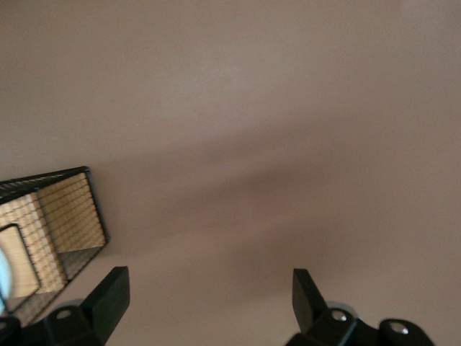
TCP lateral offset to the basket at (50, 231) (centimetres; use signs: + is right): -26.6
remaining stroke from the fingertips to the basket at (50, 231) (centimetres): 25.9
